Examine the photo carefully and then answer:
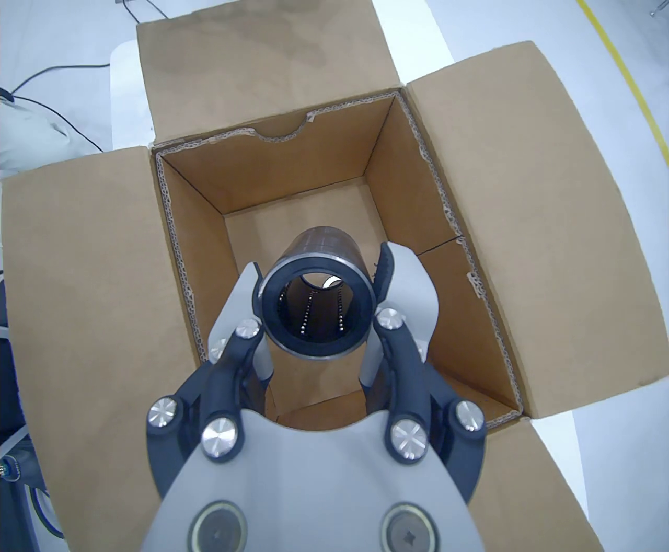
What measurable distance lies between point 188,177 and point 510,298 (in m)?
0.317

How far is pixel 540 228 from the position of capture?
188 mm

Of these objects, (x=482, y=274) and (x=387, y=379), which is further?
(x=482, y=274)

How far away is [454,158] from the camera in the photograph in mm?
208

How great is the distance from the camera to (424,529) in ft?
0.158

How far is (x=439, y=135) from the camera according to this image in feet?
0.699

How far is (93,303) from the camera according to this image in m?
0.175

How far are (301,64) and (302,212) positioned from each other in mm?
180

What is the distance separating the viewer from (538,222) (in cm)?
18.9

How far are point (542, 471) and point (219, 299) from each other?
30.7cm

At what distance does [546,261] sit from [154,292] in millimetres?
305

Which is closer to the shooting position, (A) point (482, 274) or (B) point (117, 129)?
(A) point (482, 274)

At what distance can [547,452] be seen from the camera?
16.8 centimetres

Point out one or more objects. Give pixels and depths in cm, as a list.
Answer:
- dark hollow steel cylinder [319,251]: 9.8 cm

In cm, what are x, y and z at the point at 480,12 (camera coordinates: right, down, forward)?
(82.5, -133.1, 115.6)

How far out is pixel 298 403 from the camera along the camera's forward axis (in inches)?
12.74

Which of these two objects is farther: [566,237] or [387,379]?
[566,237]

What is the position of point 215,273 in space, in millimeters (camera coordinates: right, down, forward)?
(-116, 7, 263)
